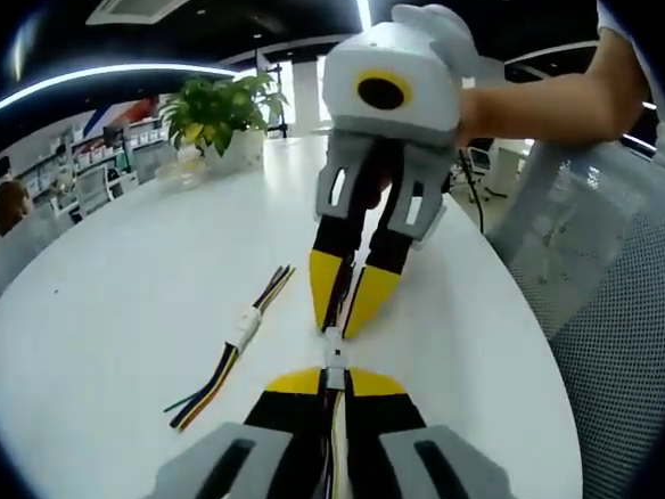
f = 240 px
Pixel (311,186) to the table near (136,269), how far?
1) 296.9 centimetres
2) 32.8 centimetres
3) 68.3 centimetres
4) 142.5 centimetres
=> 2
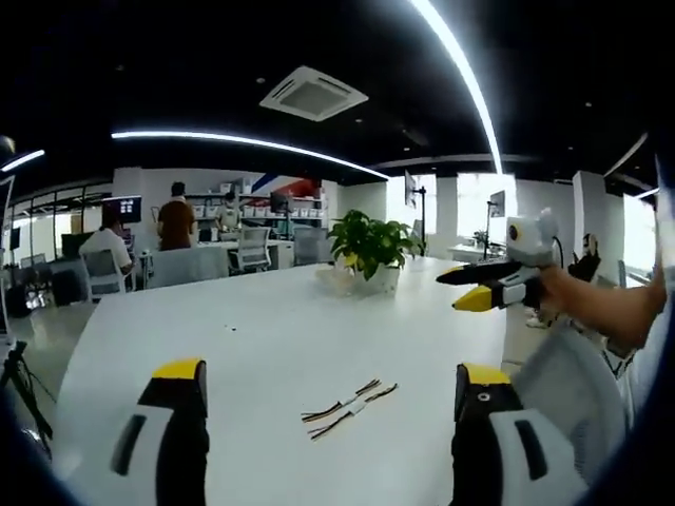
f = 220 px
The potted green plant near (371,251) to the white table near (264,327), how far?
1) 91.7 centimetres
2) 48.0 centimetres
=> 2
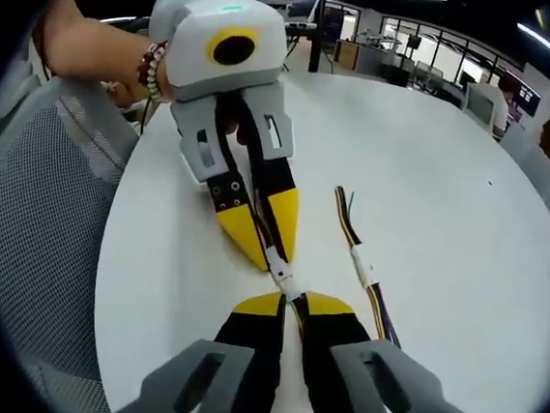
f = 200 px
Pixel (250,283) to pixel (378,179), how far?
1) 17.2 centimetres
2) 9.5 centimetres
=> 1
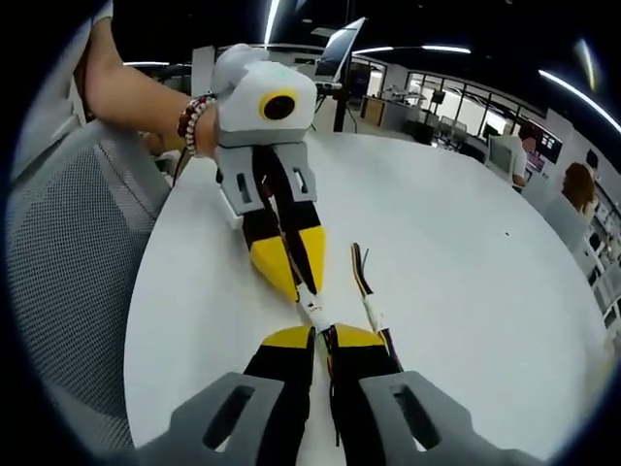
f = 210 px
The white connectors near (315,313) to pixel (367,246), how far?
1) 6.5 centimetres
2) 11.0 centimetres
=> 2
